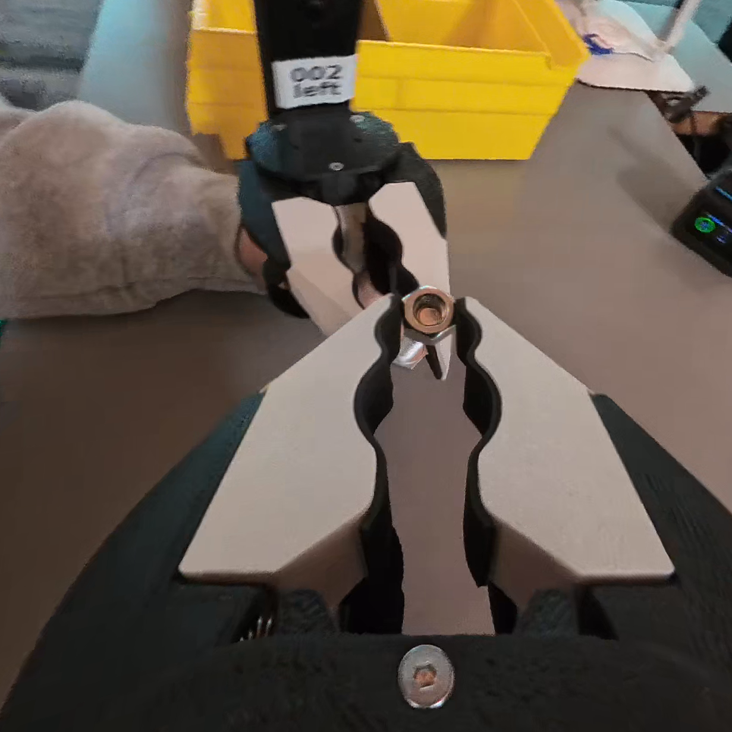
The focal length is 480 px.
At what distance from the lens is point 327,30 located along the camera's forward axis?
0.204 m

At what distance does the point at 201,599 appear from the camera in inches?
2.61

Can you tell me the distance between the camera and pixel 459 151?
406 mm

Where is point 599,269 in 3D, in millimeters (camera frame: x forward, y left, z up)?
(367, -193, 80)

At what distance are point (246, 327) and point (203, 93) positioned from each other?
16.7 centimetres

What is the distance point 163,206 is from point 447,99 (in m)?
0.221

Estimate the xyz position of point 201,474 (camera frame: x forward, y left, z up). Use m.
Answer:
(0.084, 0.026, -0.017)

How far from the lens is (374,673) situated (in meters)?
0.052

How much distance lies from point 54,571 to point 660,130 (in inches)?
24.67

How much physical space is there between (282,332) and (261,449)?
0.786ft

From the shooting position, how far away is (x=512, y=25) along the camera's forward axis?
0.426 meters

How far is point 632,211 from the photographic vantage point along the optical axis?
404 mm

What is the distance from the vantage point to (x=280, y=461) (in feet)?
0.278

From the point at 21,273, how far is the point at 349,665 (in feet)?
1.036

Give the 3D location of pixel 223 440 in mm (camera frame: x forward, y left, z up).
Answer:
(90, 24, -13)

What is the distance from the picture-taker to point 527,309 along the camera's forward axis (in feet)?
1.120

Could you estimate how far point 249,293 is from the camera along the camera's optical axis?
33.4 centimetres
